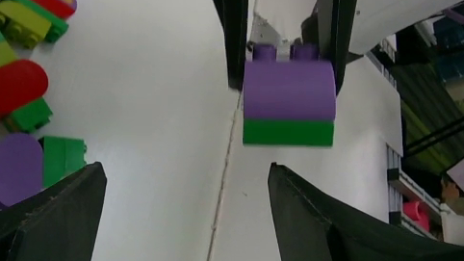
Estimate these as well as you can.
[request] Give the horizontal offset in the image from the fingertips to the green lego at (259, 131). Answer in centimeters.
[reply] 2.7 cm right
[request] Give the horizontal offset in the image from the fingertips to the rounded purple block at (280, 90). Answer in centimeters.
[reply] 3.4 cm right
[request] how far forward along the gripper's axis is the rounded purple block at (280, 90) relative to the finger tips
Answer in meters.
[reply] About 0.012 m
